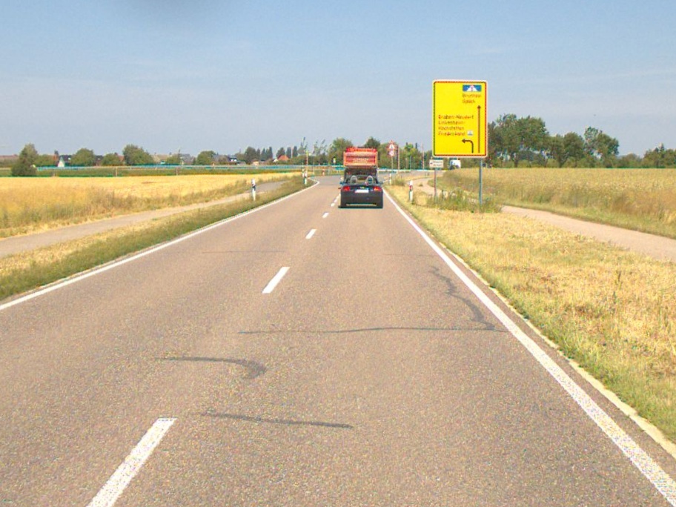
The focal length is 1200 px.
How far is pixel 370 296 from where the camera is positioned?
48.5 ft

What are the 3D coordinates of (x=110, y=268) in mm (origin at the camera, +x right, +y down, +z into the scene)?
(-3677, 228, 19622)

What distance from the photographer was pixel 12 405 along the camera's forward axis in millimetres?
8093

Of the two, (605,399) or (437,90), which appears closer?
(605,399)

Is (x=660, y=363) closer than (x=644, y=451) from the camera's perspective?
No

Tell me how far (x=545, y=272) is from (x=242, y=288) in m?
5.42

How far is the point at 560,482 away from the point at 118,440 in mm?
2560

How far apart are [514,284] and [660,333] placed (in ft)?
15.0

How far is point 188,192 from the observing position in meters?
79.1

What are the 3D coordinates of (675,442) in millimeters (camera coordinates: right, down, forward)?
(1966, 1043, 6981)

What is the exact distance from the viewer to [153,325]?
40.2 ft

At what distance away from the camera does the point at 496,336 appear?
11262 mm

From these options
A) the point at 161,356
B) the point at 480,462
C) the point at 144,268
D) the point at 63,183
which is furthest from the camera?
the point at 63,183

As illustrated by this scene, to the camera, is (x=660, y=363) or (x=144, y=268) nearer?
(x=660, y=363)

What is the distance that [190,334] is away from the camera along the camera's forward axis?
11.4 m

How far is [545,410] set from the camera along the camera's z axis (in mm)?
7880

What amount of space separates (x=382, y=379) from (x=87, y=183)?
4943 cm

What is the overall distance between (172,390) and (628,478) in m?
3.58

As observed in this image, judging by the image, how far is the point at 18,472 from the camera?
6.34m

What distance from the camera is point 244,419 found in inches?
297

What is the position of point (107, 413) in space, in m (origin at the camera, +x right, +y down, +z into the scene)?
(-1.46, 0.96, 7.73)

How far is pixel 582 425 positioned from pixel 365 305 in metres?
6.45

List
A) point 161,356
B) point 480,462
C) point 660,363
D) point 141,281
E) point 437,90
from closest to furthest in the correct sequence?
point 480,462
point 660,363
point 161,356
point 141,281
point 437,90
